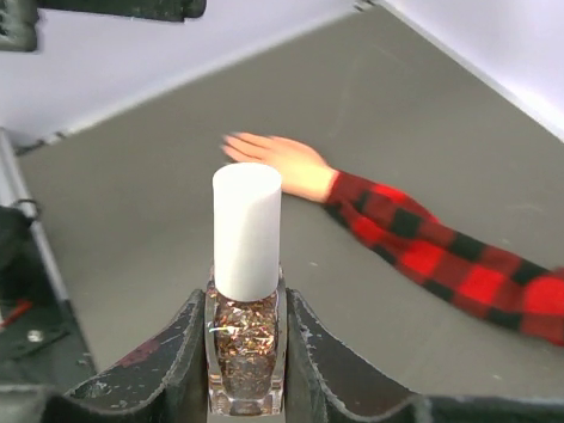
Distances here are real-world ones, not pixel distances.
d(the point at (347, 81), the point at (206, 74)): 23.9 centimetres
the point at (357, 387) range from camera: 7.8 centimetres
nearer the camera, the point at (206, 74) or the point at (425, 198): The point at (425, 198)
distance between the point at (357, 387) and the point at (472, 339): 50.5 centimetres
closer to camera (the point at (247, 79) vs the point at (472, 339)): The point at (472, 339)
the point at (416, 269) range from camera: 56.9 centimetres
the point at (347, 81) observed depth: 78.7 centimetres
direct distance the point at (416, 269)–the point at (425, 198): 11.8 centimetres
